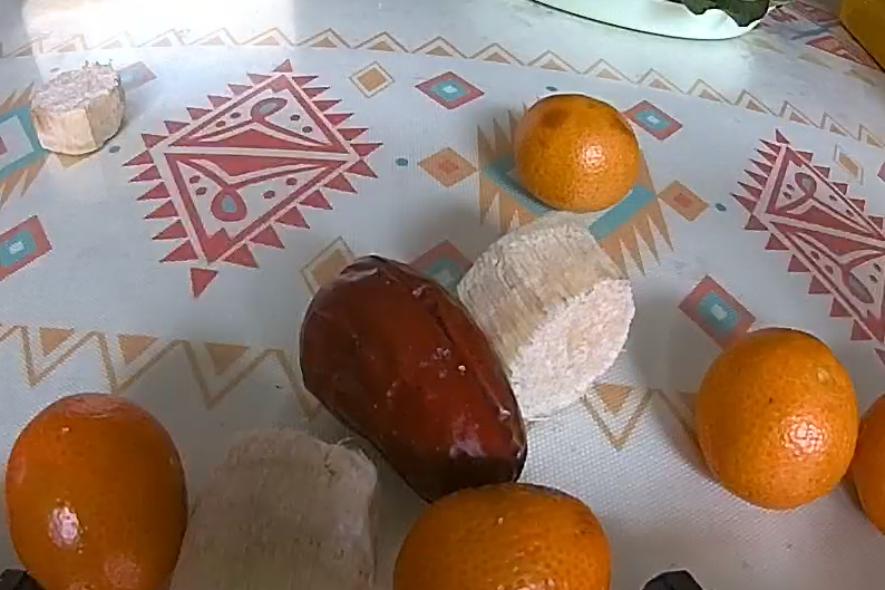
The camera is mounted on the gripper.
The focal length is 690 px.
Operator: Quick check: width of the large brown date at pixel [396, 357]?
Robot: 0.026 m
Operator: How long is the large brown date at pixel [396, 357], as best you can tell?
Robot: 0.045 m
